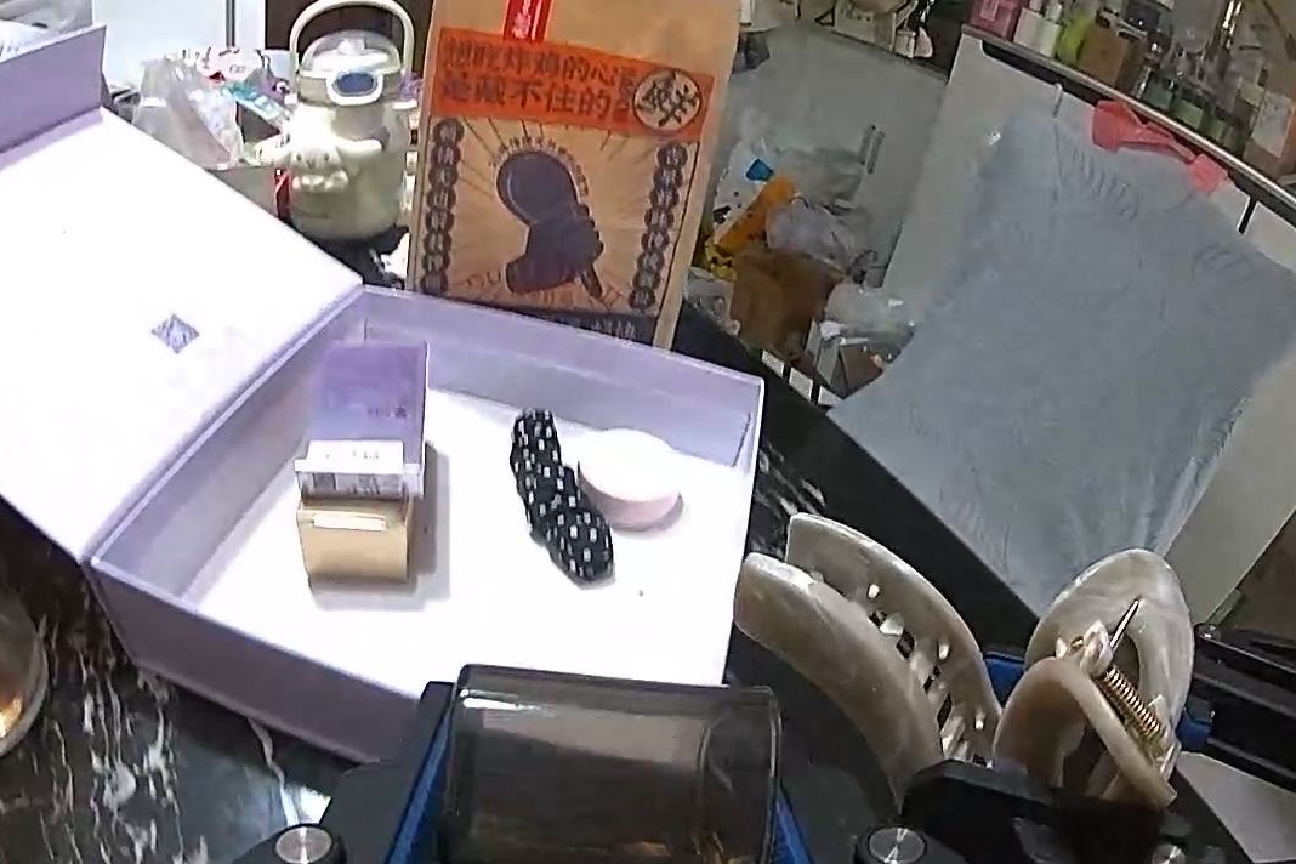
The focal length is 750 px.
**Question:** Which is nearest the camera out of the brown paper bag and the box lid?
**Answer:** The box lid, by the look of it.

**Question:** Which is nearest the camera out of the pink round compact and the small teapot?
**Answer:** The pink round compact, by the look of it.

**Question:** Which is nearest the camera out of the smoky dark translucent cup and the black dotted scrunchie?
**Answer:** The smoky dark translucent cup, by the look of it.

**Question:** Would a ruler show the pink round compact as wider than 20 mm?
**Answer:** Yes.

